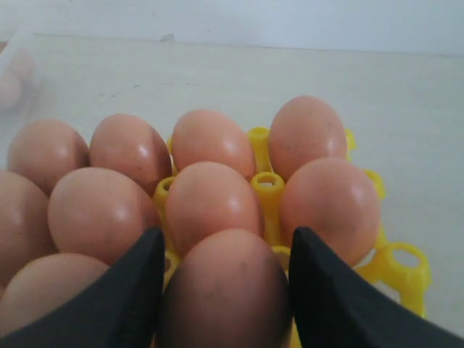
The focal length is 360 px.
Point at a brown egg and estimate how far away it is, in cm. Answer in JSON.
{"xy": [307, 132], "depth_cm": 17.5}
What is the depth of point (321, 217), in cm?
13.1
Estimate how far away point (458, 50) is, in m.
0.39
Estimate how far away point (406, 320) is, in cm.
7.0
